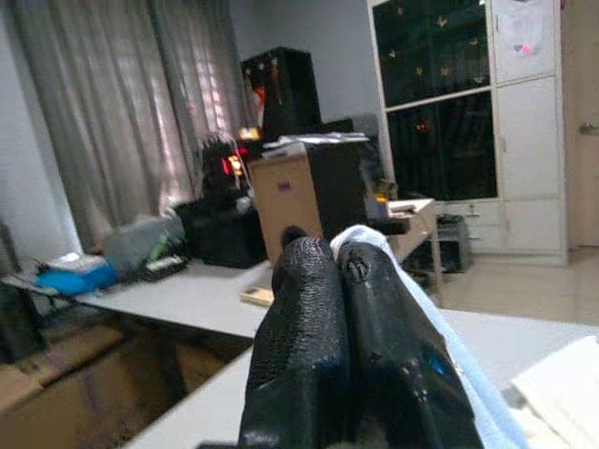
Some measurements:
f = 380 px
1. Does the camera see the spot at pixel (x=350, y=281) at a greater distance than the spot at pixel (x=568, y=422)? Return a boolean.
false
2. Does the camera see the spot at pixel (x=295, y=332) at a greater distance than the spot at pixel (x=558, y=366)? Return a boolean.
false
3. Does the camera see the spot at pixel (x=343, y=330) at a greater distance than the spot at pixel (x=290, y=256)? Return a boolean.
false
